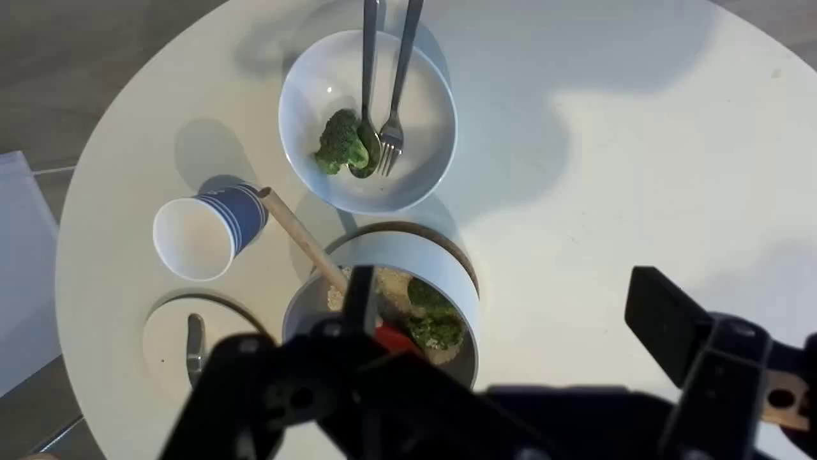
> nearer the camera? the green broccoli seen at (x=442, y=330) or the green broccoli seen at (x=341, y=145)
The nearer one is the green broccoli seen at (x=341, y=145).
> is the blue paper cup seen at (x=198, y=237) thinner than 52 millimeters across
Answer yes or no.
no
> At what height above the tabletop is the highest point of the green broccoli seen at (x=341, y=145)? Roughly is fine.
It reaches 56 millimeters.
